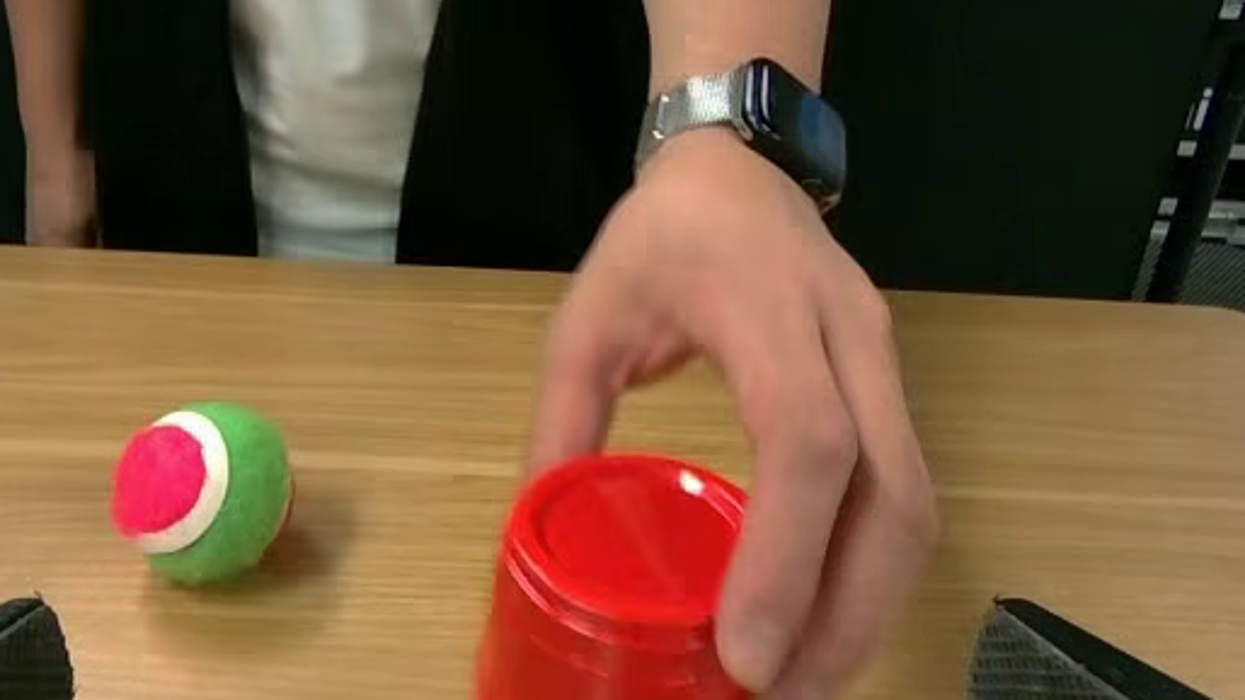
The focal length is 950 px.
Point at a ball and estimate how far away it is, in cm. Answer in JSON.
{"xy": [204, 485], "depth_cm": 32.6}
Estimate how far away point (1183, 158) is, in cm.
87.7
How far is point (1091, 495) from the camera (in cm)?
42.7
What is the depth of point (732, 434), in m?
0.46
